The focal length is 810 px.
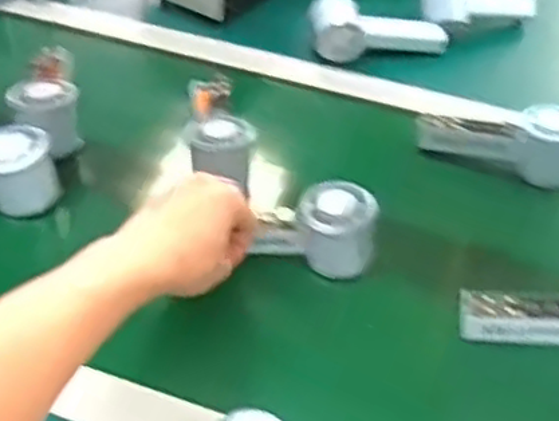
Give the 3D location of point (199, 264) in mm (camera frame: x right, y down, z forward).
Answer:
(-55, 36, 560)

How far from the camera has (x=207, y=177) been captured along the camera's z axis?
0.60 metres

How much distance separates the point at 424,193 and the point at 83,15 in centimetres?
48.1

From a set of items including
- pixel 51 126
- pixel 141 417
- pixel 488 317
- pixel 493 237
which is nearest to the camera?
pixel 141 417

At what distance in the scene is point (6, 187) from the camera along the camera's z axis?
683 mm

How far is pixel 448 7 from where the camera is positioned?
2.998 ft

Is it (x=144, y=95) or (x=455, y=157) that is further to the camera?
(x=144, y=95)

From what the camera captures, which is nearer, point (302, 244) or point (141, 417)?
point (141, 417)

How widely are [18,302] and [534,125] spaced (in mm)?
497

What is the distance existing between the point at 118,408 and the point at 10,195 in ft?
0.77

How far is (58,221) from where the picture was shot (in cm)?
74.2

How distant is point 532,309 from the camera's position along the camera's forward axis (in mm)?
602

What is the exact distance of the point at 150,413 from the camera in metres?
0.55

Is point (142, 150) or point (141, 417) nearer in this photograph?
point (141, 417)

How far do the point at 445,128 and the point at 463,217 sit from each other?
0.835 feet

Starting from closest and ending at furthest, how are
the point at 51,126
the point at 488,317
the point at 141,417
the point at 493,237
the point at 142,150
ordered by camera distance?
1. the point at 141,417
2. the point at 488,317
3. the point at 51,126
4. the point at 142,150
5. the point at 493,237

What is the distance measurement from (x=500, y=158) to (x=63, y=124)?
40.9 cm

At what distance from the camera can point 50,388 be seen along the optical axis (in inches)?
17.26

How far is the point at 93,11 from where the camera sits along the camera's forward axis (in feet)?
3.27

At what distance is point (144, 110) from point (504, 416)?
48.0cm

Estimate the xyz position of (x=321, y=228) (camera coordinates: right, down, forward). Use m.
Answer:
(0.033, 0.014, 0.634)

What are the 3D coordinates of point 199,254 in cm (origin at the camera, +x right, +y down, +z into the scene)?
(-5.5, 2.9, 55.9)

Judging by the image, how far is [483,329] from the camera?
2.006 ft
